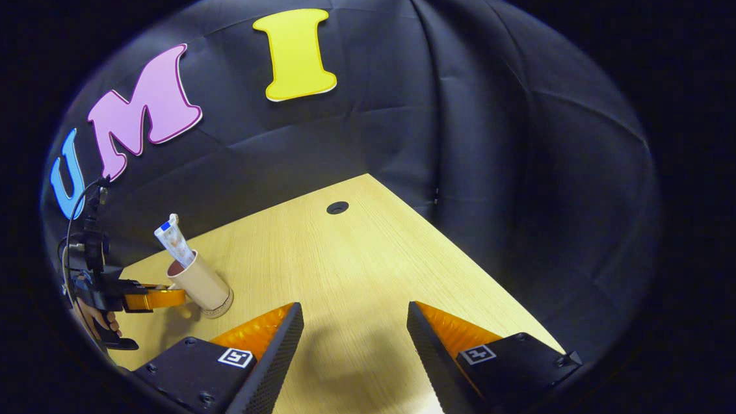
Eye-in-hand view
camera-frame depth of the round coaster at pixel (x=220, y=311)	251 millimeters
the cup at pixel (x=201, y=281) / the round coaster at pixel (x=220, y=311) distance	74 millimeters
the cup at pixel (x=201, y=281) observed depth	236 millimeters
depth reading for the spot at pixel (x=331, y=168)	565 millimeters
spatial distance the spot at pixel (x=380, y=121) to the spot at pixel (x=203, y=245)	632 millimeters
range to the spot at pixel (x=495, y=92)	362 millimeters
